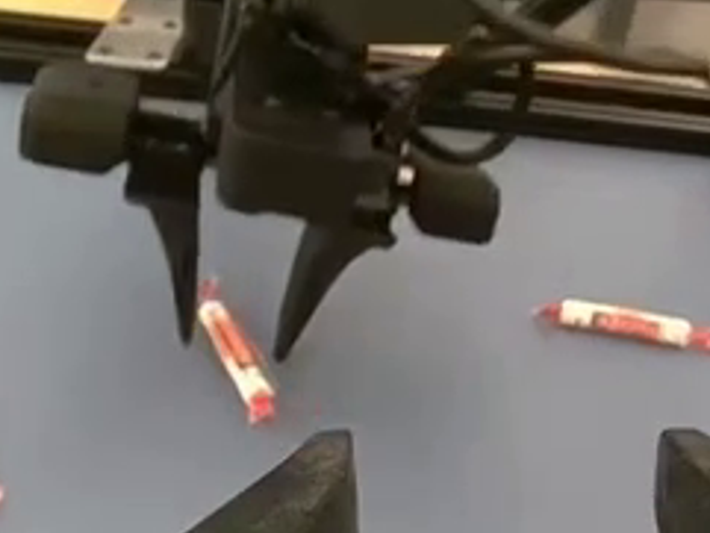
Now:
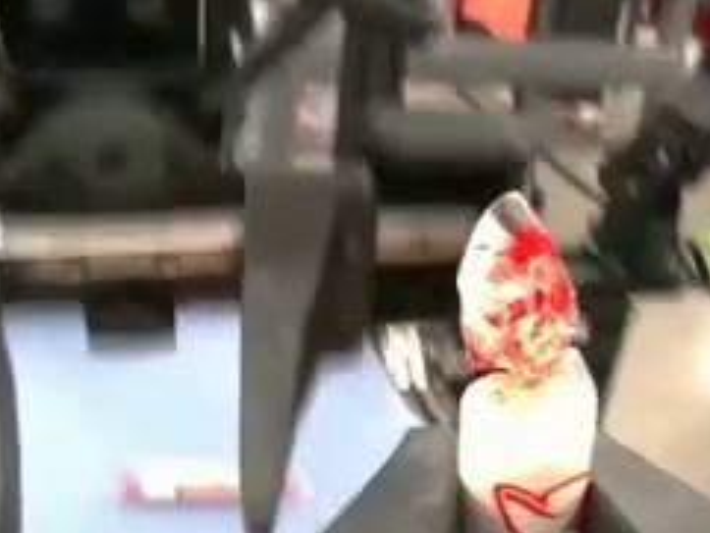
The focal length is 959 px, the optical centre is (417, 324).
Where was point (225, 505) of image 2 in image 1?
[638, 336]
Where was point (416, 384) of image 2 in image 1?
out of view
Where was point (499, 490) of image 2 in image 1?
moved
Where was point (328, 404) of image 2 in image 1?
out of view
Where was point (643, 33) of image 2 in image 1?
out of view
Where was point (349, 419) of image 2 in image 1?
out of view
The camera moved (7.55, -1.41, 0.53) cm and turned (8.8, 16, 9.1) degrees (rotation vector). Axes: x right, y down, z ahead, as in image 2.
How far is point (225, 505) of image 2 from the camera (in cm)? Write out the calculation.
In image 1: (638, 336)
Lens distortion: small
Without the rotation = (638, 336) rotated by (-8.8, -16, -9.1) degrees = (379, 469)
Disparity in x = 379 - 225 = 154 px
Pixels from centre = 379 - 417 = -38 px
Depth = (focal length · move right - pixels from centre · move ahead) / disparity = (959 · 7.55 - (-38) · 0.53) / 154 = (7240.45 - (-20.14)) / 154 = 7260.59 / 154 = 47.1 cm
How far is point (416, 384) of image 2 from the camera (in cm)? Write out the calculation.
In image 1: out of view, so can't triangulate
Depth by eye ≈ 59.9 cm
